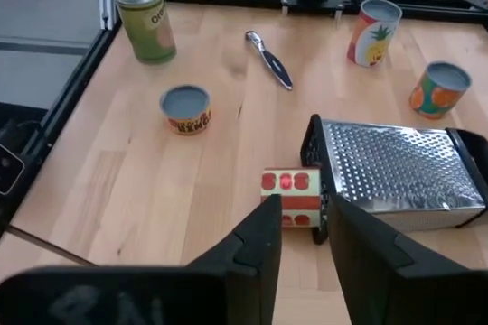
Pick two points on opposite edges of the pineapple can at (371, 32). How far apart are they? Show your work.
True span ≈ 5.8 cm
Endpoints: (355, 26), (390, 39)
Apparent span = √((390 − 355)² + (39 − 26)²) = 37 px
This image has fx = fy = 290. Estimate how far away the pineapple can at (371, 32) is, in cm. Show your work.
Depth = focal length × true span ÷ apparent span = 290 × 5.8 ÷ 37 = 45.5 cm
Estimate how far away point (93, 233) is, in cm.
31.2
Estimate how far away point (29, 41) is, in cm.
163.3
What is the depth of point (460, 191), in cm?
30.5
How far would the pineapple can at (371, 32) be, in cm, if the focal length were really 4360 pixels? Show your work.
Depth = focal length × true span ÷ apparent span = 4360 × 5.8 ÷ 37 = 683.5 cm
